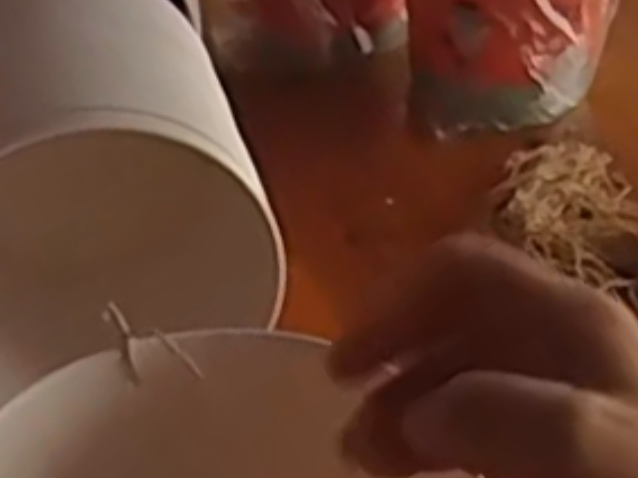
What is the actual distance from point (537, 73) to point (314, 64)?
0.17 m

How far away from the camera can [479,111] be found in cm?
91.3

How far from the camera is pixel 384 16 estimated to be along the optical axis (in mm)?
978

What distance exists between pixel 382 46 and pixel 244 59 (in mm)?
107

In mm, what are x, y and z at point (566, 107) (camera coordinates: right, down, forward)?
(178, -94, 910)

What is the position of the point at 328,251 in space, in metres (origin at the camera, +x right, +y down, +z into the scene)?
(0.006, 0.007, 0.742)

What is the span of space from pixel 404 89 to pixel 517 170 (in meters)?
0.21

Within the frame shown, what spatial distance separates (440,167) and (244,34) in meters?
0.21

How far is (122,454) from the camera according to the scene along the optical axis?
1.367 ft

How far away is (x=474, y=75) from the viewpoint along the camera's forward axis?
899mm

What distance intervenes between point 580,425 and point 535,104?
0.62 meters

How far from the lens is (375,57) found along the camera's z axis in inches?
38.85

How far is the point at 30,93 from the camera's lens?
61.5 cm

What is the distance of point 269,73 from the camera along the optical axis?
0.96m

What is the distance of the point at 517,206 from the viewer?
0.75 metres

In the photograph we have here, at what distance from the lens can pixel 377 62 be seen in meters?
0.99

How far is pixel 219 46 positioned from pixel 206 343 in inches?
22.65

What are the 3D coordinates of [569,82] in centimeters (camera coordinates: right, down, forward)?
(17.8, -11.2, 90.5)
